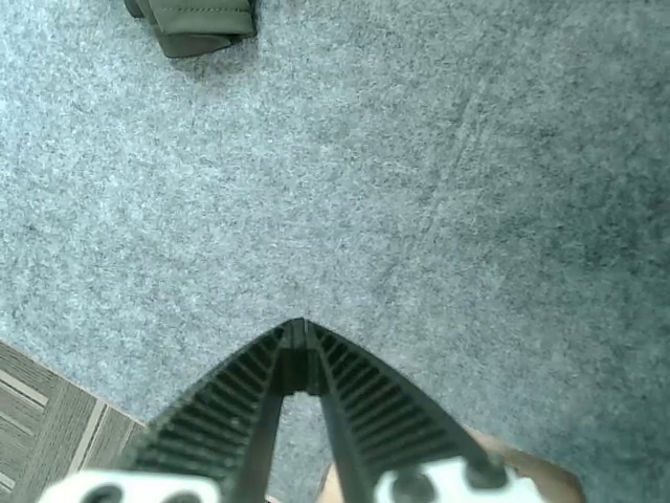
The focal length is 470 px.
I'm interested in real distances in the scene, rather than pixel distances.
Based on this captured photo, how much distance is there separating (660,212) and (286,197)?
187 millimetres

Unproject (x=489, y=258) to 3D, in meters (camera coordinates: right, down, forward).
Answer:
(0.080, 0.003, 0.243)

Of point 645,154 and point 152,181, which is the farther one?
point 152,181

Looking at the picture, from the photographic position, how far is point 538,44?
0.234 m

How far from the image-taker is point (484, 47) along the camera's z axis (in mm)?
240

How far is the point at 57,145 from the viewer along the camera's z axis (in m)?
0.295

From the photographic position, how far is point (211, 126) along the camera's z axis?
273 millimetres

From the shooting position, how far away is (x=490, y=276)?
0.243 m

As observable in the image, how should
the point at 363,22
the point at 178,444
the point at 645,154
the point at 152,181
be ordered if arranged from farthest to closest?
the point at 152,181, the point at 363,22, the point at 645,154, the point at 178,444

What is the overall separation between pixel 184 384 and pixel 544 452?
200mm

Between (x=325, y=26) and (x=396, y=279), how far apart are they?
0.142 m

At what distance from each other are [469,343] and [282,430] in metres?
0.117

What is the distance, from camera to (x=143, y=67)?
28.0cm

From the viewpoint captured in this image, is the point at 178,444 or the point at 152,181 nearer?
the point at 178,444

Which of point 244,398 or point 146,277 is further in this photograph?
point 146,277

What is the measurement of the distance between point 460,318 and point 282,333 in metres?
0.142

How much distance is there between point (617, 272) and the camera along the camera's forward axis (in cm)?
23.1

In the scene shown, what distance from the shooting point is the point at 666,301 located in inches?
8.94

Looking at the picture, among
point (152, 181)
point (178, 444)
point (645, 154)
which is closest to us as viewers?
point (178, 444)

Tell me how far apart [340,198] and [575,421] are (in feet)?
0.536

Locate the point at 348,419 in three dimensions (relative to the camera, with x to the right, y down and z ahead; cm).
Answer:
(0.3, 3.3, 9.5)

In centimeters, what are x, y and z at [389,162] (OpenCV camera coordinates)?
(3.0, -4.8, 25.2)

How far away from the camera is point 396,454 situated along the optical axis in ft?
0.274
